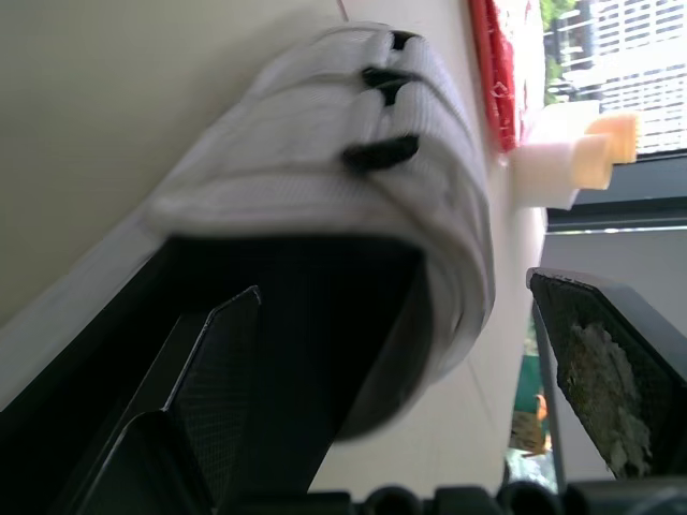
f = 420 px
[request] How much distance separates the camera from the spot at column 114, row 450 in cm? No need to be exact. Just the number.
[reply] 5
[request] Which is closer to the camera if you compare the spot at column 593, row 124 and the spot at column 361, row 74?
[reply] spot at column 361, row 74
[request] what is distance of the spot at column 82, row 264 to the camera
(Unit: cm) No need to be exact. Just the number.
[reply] 10
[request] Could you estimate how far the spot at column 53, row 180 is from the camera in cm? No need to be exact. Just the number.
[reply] 9
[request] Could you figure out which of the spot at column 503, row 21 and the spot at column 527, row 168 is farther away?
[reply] spot at column 527, row 168
